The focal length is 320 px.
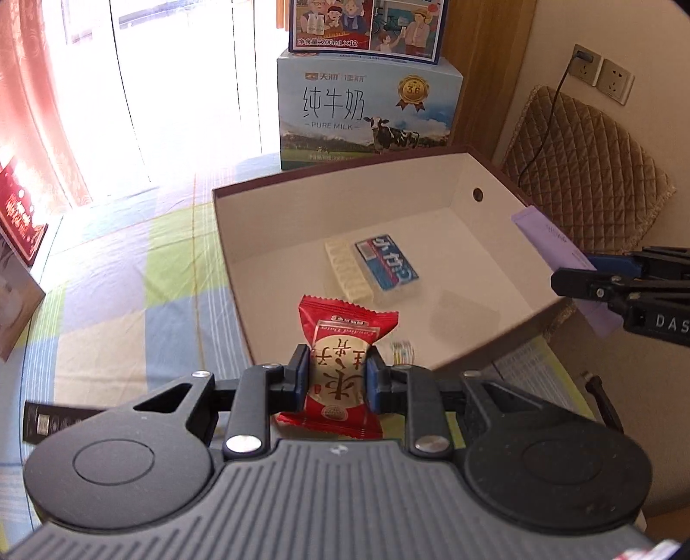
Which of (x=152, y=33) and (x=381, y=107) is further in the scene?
(x=152, y=33)

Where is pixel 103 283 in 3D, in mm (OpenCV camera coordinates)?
(-327, 12, 360)

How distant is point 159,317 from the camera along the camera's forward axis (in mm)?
339

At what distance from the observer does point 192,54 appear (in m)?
1.090

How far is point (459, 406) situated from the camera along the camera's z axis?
0.296 ft

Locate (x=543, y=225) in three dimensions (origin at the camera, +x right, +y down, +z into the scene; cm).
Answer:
(14.5, -3.5, 19.2)

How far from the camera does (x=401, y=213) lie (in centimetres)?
45.1

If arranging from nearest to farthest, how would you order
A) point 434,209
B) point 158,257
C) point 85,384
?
point 85,384 < point 158,257 < point 434,209

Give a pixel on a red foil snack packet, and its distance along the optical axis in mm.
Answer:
[343,371], 136 mm

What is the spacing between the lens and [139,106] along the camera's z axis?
1.134 metres

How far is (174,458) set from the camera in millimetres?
51

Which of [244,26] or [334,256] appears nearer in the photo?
[334,256]

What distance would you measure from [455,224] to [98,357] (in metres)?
0.523

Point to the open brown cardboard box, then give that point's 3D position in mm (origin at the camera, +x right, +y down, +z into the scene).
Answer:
[492, 194], at (206, -107, 388)

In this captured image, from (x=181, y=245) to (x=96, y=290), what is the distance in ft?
0.469

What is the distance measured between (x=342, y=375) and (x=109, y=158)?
1.621 metres

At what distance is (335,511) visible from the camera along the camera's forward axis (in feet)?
0.140

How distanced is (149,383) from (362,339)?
27.3 centimetres

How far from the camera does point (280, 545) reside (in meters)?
0.035
